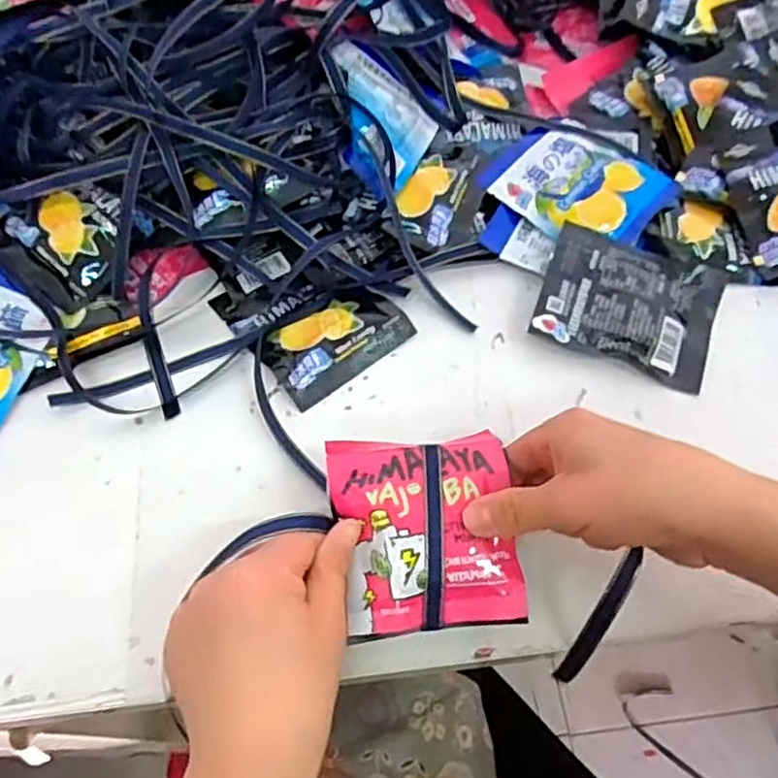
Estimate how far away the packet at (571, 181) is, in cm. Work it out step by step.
Endpoints: (504, 168), (645, 229)
True size ~ 10.3 cm
Size in pixels = sqrt((645 - 504)**2 + (229 - 168)**2) = 154 px
Focal length ~ 690 px
Depth = focal length * true size / size in pixels = 690 * 10.3 / 154 = 46.1 cm
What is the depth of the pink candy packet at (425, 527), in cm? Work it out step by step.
Endpoints: (416, 444), (436, 630)
True size ~ 9.1 cm
Size in pixels = sqrt((436 - 416)**2 + (630 - 444)**2) = 187 px
Depth = focal length * true size / size in pixels = 690 * 9.1 / 187 = 33.6 cm
